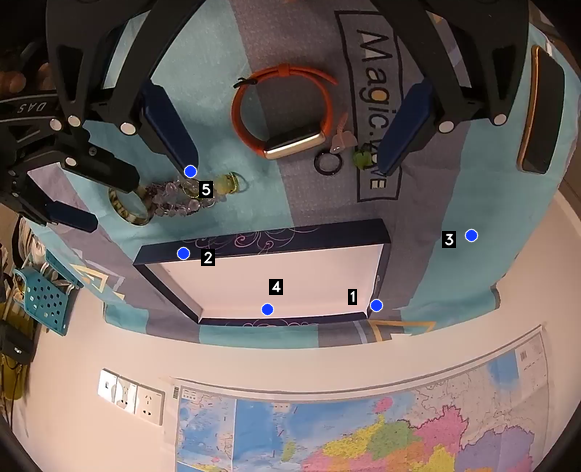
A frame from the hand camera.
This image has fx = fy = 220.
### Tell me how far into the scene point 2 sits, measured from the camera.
Approx. 22.4 cm.

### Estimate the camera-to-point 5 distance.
Approx. 9.7 cm.

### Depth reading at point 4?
Approx. 35.2 cm.

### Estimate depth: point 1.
Approx. 34.4 cm.

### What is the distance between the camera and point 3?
Approx. 21.8 cm.

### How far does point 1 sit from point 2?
Approx. 30.4 cm.

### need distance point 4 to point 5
Approx. 29.5 cm.

